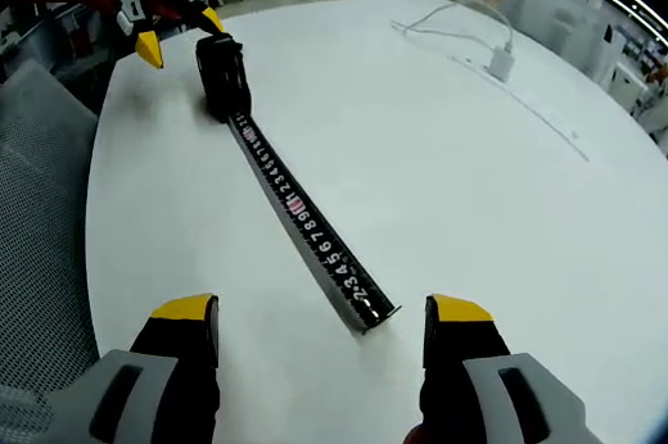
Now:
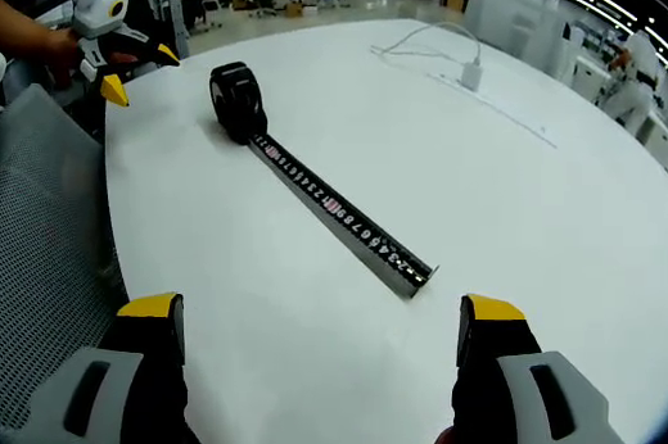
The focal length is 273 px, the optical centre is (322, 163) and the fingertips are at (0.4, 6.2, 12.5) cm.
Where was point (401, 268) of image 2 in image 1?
[356, 298]
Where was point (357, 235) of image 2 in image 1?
[315, 246]
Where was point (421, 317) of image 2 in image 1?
[370, 359]
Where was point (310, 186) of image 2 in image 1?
[277, 178]
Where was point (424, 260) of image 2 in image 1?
[385, 294]
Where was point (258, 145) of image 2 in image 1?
[237, 125]
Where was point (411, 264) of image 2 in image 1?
[371, 295]
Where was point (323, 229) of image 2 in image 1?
[282, 231]
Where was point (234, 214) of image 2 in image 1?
[195, 202]
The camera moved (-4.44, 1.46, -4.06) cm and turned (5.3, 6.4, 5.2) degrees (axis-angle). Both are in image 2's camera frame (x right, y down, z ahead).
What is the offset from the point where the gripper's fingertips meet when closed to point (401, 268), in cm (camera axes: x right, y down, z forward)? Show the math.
Match in image 1: (356, 298)
Lens distortion: large, but it has little effect on this depth
Corrected for the turn = (356, 298) rotated by (-5.3, -6.4, -5.2) degrees = (340, 327)
Disparity in x = 340 - 401 = -61 px
Pixels from centre = 340 - 322 = 18 px
Depth = (focal length * move right - pixels from centre * move ahead) / disparity = (273 * (-4.44) - 18 * (-4.06)) / (-61) = (-1212.12 - (-73.08)) / (-61) = -1139.04 / (-61) = 18.7 cm
Right of the camera: about 5.9 cm
Down from the camera: about 7.9 cm
Offset = (right, down, depth) - fingertips = (5.9, 7.9, 18.7) - (0.4, 6.2, 12.5) = (5.5, 1.7, 6.2) cm
Would closing now pinch that exact spot? no
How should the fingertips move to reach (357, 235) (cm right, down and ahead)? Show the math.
Match in image 1: (315, 246)
Lens distortion: small
Corrected for the turn = (315, 246) rotated by (-5.3, -6.4, -5.2) degrees = (293, 277)
Disparity in x = 293 - 357 = -64 px
Pixels from centre = 293 - 322 = -29 px
Depth = (focal length * move right - pixels from centre * move ahead) / disparity = (273 * (-4.44) - (-29) * (-4.06)) / (-64) = (-1212.12 - 117.74) / (-64) = -1329.86 / (-64) = 20.8 cm
Right of the camera: about 2.8 cm
Down from the camera: about 5.7 cm
Offset = (right, down, depth) - fingertips = (2.8, 5.7, 20.8) - (0.4, 6.2, 12.5) = (2.4, -0.5, 8.3) cm
Would closing now pinch that exact spot? no
